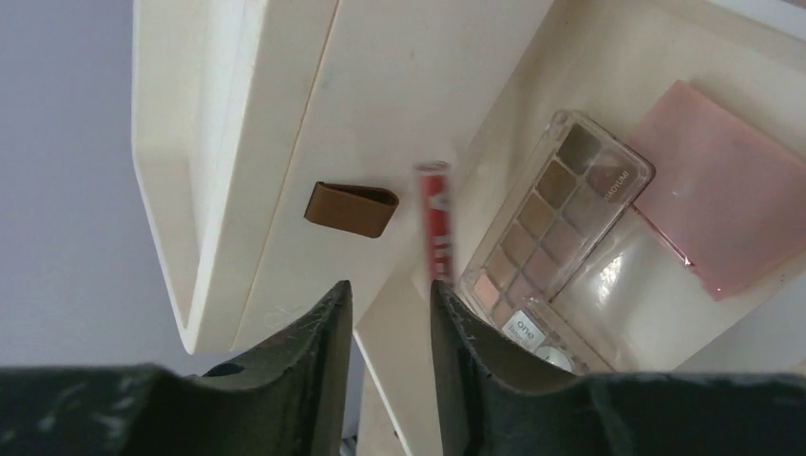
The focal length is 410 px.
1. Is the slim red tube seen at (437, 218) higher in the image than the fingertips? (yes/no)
yes
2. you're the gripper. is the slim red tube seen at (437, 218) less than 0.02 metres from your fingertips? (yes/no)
no
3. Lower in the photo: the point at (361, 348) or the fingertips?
the point at (361, 348)
